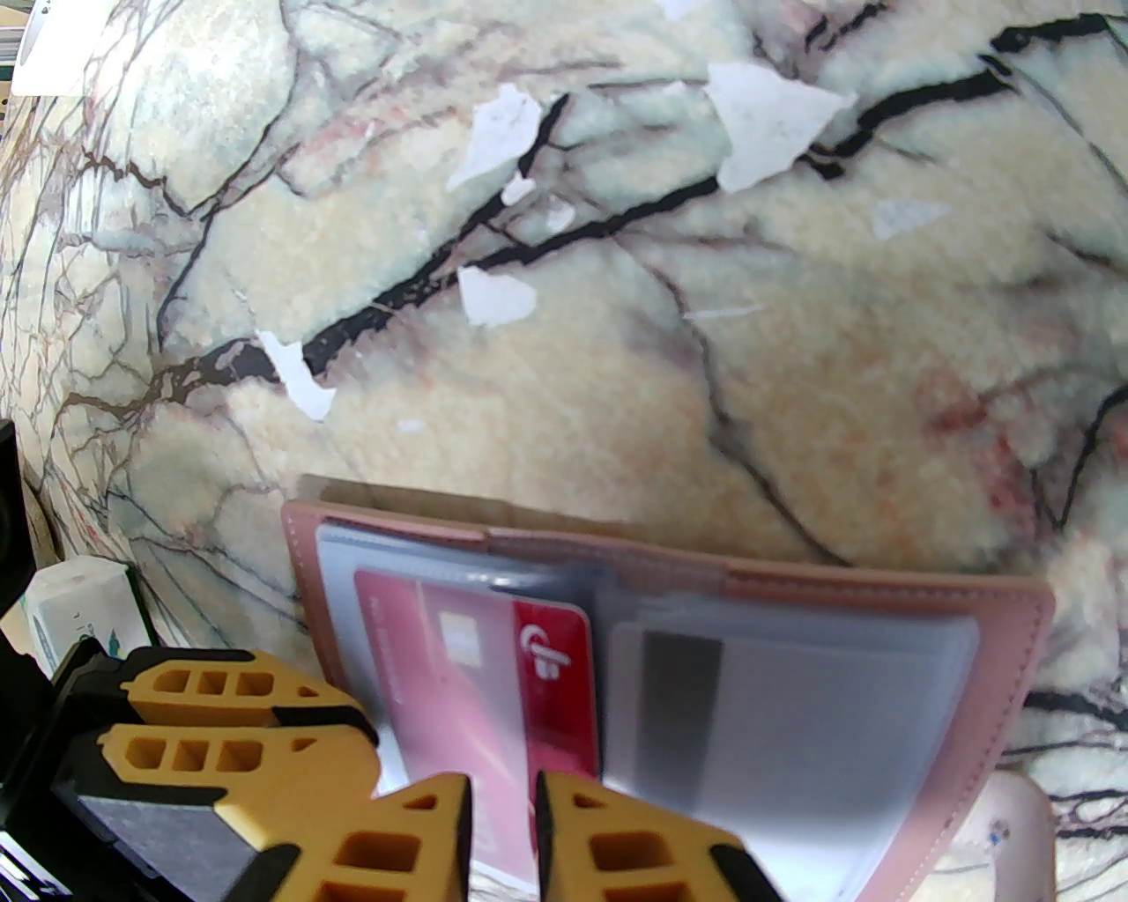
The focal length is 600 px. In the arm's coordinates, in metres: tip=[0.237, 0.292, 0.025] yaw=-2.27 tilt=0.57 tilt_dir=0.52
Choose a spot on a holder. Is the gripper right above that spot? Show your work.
Holder: pixel (881, 592)
Spot straight below the gripper: (567, 696)
Offset right in the picture ≈ 0.050 m
Offset up in the picture ≈ 0.032 m
Picture right, in the arm's axes = (cos(yaw), sin(yaw)) = (cos(-2.27), sin(-2.27)) = (-0.644, -0.765)
Picture up, in the arm's axes = (-sin(yaw), cos(yaw)) = (0.765, -0.644)
Move = offset right × picture right + offset up × picture up = 0.050 × (-0.644, -0.765) + 0.032 × (0.765, -0.644) = (-0.008, -0.059) m
New position = tip + move = (0.237, 0.292) + (-0.008, -0.059) = (0.229, 0.233) m
Distance to move = √((-0.008)² + (-0.059)²) = 0.060 m
Lined up (within 0.02 m)? 0.060 ≥ 0.02, so no
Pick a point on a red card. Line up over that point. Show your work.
Red card: pixel (551, 669)
Spot straight below the gripper: (567, 696)
Offset right in the picture ≈ -0.004 m
Offset up in the picture ≈ 0.006 m
Picture right, in the arm's axes = (cos(yaw), sin(yaw)) = (cos(-2.27), sin(-2.27)) = (-0.644, -0.765)
Picture up, in the arm's axes = (-sin(yaw), cos(yaw)) = (0.765, -0.644)
Move = offset right × picture right + offset up × picture up = -0.004 × (-0.644, -0.765) + 0.006 × (0.765, -0.644) = (0.007, -0.001) m
New position = tip + move = (0.237, 0.292) + (0.007, -0.001) = (0.244, 0.291) m
Distance to move = √(0.007² + (-0.001)²) = 0.007 m
Lined up to begin with (within 0.02 m)? 0.007 < 0.02, so yes
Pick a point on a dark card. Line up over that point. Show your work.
Dark card: pixel (683, 696)
Spot straight below the gripper: (567, 696)
Offset right in the picture ≈ 0.022 m
Offset up in the picture ≈ 0.007 m
Picture right, in the arm's axes = (cos(yaw), sin(yaw)) = (cos(-2.27), sin(-2.27)) = (-0.644, -0.765)
Picture up, in the arm's axes = (-sin(yaw), cos(yaw)) = (0.765, -0.644)
Move = offset right × picture right + offset up × picture up = 0.022 × (-0.644, -0.765) + 0.007 × (0.765, -0.644) = (-0.009, -0.021) m
New position = tip + move = (0.237, 0.292) + (-0.009, -0.021) = (0.228, 0.271) m
Distance to move = √((-0.009)² + (-0.021)²) = 0.023 m
Lined up to begin with (within 0.02 m)? 0.023 ≥ 0.02, so no
